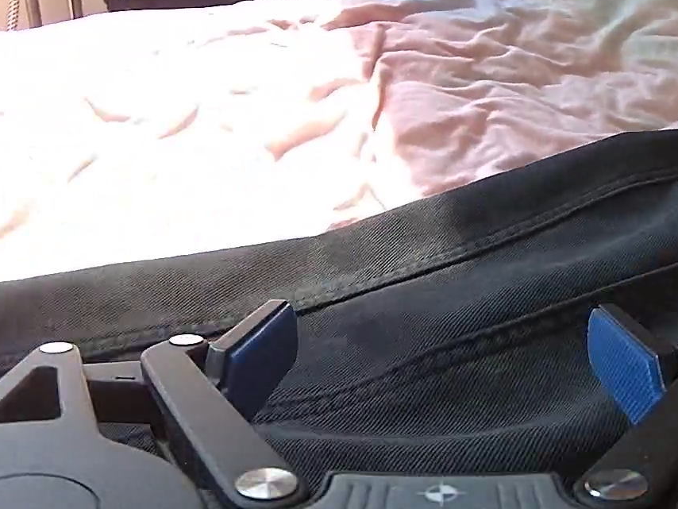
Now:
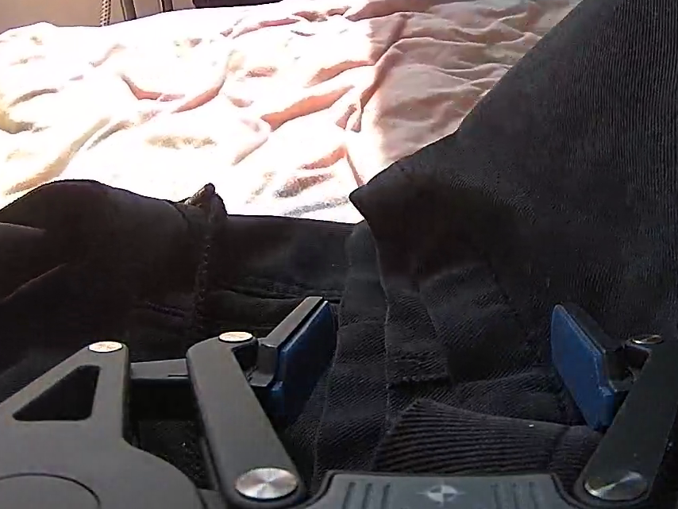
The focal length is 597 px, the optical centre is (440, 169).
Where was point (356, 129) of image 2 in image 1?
[373, 160]
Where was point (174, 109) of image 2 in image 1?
[153, 136]
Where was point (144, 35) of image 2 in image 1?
[97, 44]
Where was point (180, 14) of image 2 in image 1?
[128, 18]
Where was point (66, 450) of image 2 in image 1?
on the gripper
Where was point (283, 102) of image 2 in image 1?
[280, 128]
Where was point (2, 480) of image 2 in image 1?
on the gripper
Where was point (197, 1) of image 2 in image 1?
out of view
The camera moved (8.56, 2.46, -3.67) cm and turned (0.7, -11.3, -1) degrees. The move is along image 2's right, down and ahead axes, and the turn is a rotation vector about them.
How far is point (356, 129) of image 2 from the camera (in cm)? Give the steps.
Match in image 1: (373, 160)
Lens distortion: small
Corrected for the turn = (373, 160) rotated by (-0.7, 11.3, 1) degrees = (491, 167)
Parallax in x = 491 − 356 = 135 px
Pixels from centre = 491 − 440 = 51 px
Depth = (focal length × move right − pixels from centre × move ahead) ÷ parallax = (597 × 8.56 − 51 × (-3.67)) ÷ 135 = (5110.32 − (-187.17)) ÷ 135 = 5297.49 ÷ 135 = 39.2 cm
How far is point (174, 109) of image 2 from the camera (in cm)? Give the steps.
Match in image 1: (153, 136)
Lens distortion: too large to triangulate
Depth ≈ 40.3 cm
